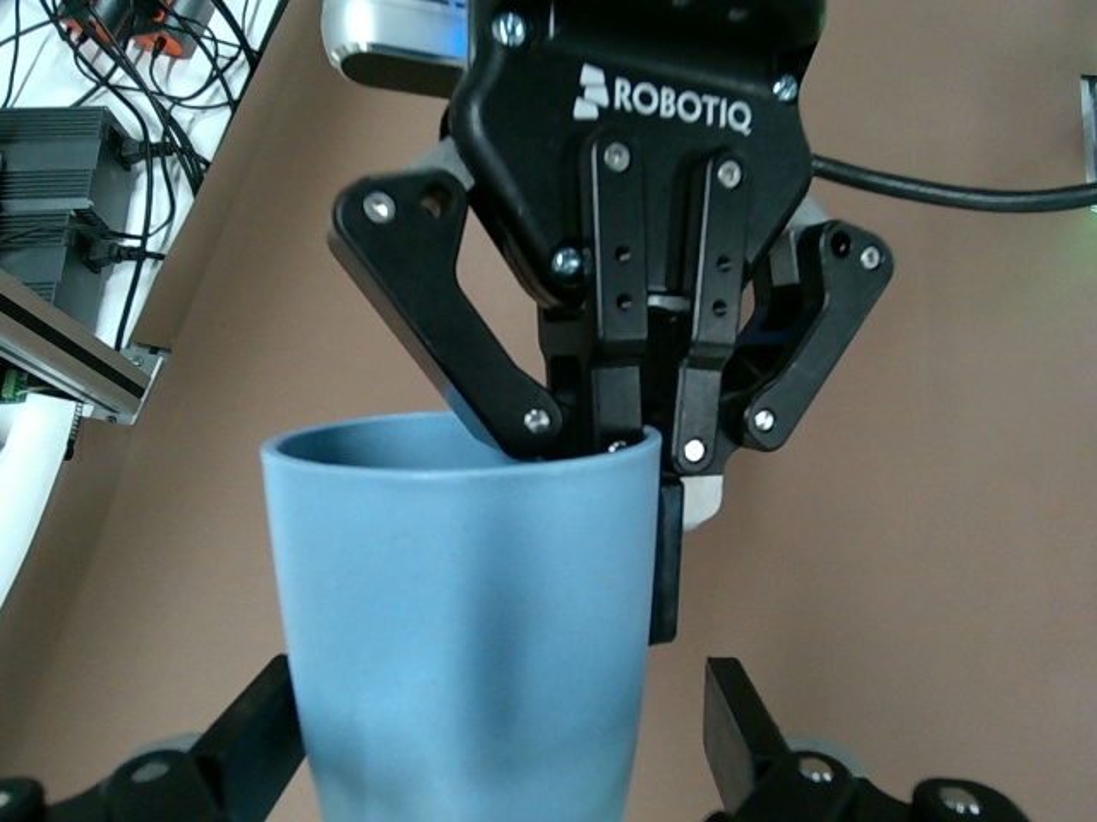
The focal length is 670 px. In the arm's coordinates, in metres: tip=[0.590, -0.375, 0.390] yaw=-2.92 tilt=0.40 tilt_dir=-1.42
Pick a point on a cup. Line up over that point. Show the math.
Cup: pixel (461, 617)
Where the gripper would land: (512, 669)
Gap right in the image ≈ -0.006 m
Gap up in the image ≈ 0.011 m
Image right, in the arm's axes = (cos(yaw), sin(yaw)) = (cos(-2.92), sin(-2.92)) = (-0.976, -0.220)
Image up, in the arm's axes = (-sin(yaw), cos(yaw)) = (0.220, -0.976)
Move = gap right * image right + gap up * image up = -0.006 * (-0.976, -0.220) + 0.011 * (0.220, -0.976) = (0.008, -0.009) m
Target = tip + move = (0.590, -0.375) + (0.008, -0.009) = (0.598, -0.384) m
Distance to move = sqrt(0.008^2 + (-0.009)^2) = 0.012 m
Lined up before moving (within 0.02 m)? 0.012 < 0.02, so yes
